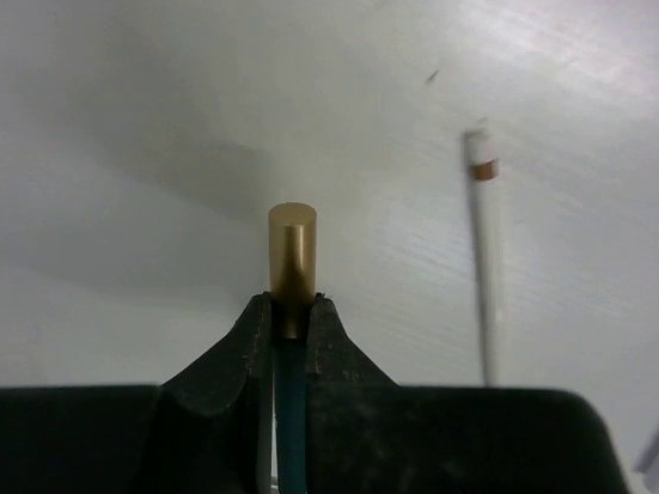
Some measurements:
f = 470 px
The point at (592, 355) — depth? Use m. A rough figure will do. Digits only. 0.19
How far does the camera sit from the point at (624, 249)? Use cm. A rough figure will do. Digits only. 17
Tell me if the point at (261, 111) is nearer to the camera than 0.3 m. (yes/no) Yes
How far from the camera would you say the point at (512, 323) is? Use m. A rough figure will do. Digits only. 0.19
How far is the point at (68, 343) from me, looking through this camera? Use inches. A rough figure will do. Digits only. 8
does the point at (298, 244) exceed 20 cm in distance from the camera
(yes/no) No
